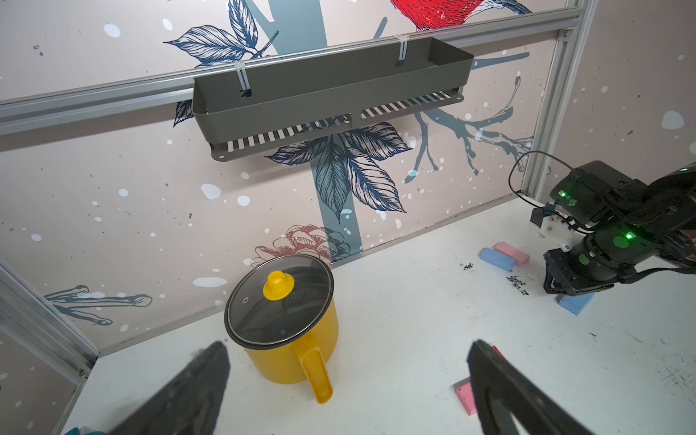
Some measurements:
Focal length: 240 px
Between the surface at <533, 280> and the surface at <599, 105>, the distance is 421 millimeters.
In the depth comparison of the surface at <533, 280> and the pot near <297, 349>, the closer one is the pot near <297, 349>.
The distance between the camera and the surface at <301, 350> comes out to 316 millimeters.
